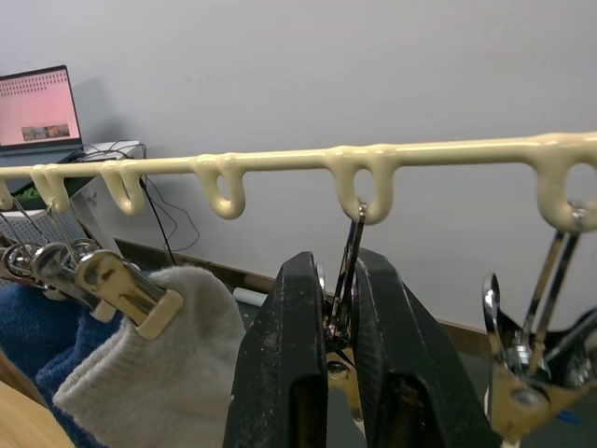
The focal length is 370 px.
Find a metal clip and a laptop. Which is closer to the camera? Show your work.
Metal clip: at (104, 274), depth ≈ 10.8 cm
Laptop: at (40, 133), depth ≈ 104.0 cm
Depths: 10.8 < 104.0
Answer: metal clip
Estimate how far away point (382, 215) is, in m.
0.086
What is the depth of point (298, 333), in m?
0.065
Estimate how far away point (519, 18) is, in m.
0.625
